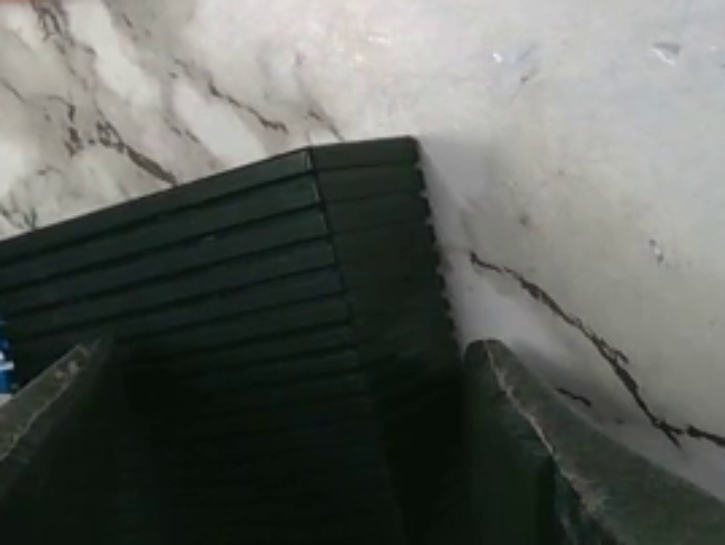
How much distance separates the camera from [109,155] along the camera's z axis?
18.6cm

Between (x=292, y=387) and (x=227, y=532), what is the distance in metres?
0.025

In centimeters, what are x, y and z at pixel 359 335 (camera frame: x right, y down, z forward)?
(0.0, 0.8, 13.3)

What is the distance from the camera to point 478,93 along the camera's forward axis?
149mm

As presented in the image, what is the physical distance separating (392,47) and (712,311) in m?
0.059

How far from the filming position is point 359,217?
0.449ft

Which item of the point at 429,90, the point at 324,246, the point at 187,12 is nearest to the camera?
the point at 324,246

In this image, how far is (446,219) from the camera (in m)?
0.154

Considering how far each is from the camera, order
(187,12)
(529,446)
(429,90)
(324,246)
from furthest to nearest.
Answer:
1. (187,12)
2. (429,90)
3. (324,246)
4. (529,446)

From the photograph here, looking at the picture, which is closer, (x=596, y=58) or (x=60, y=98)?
(x=596, y=58)

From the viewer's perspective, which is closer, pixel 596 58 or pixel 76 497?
pixel 76 497

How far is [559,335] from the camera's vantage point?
0.485ft

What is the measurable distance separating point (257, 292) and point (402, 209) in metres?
0.023

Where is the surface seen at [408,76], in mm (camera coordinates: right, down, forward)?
(7, -29, 154)

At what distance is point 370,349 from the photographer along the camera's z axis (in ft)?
0.438

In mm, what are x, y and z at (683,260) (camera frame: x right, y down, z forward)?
(42, -2, 138)

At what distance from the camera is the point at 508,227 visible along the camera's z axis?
149mm

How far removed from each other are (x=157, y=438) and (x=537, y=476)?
0.237 ft

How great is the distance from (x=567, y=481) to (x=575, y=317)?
0.057 meters

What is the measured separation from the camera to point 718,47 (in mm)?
132

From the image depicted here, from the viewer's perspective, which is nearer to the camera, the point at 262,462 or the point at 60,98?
the point at 262,462

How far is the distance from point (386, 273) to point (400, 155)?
0.019 meters

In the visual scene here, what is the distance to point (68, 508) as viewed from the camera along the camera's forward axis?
4.39 inches
